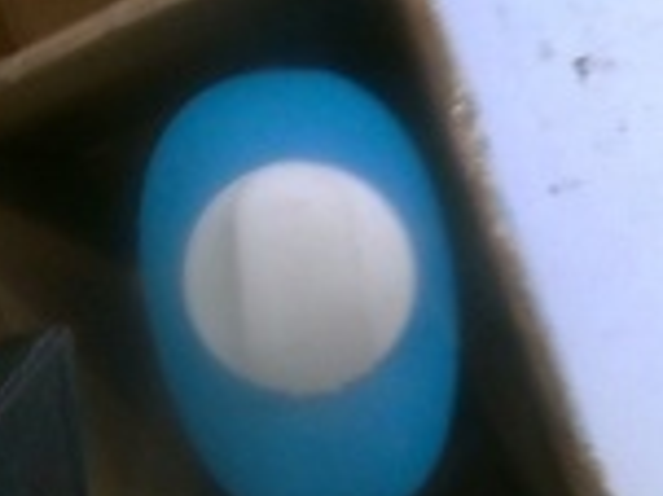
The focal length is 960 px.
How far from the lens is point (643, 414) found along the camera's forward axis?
13.18 inches

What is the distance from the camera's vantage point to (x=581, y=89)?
0.33 m

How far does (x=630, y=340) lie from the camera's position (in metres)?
0.33

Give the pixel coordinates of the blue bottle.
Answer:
(300, 300)

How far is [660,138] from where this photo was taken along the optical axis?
13.09 inches
